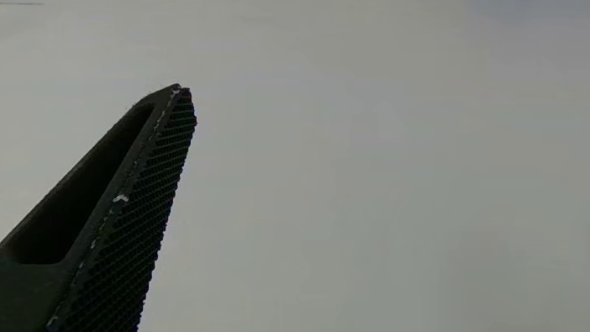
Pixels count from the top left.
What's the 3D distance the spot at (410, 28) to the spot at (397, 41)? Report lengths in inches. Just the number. 1
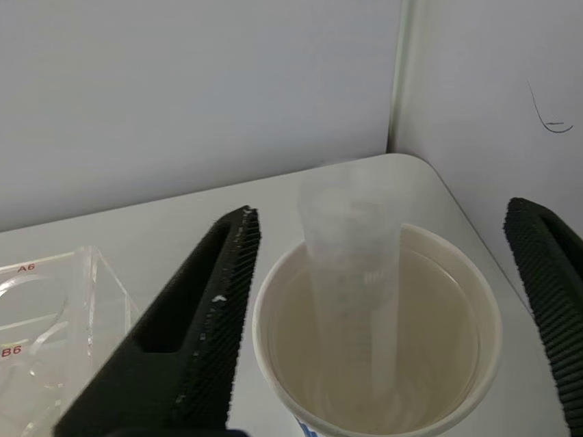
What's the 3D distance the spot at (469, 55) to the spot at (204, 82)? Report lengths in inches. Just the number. 6
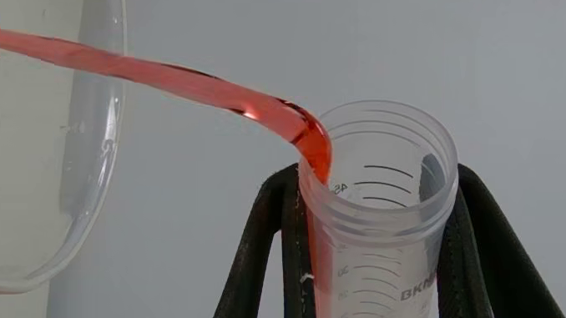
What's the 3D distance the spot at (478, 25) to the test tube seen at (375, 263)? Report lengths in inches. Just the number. 11
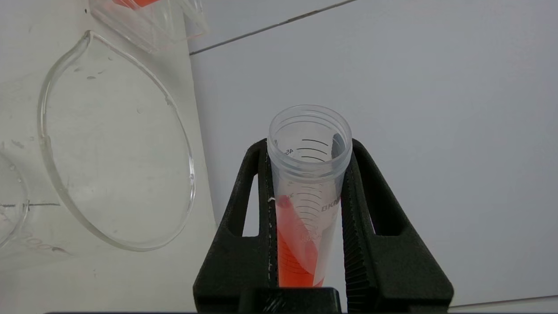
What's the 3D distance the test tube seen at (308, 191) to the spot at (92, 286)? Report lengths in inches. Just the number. 7
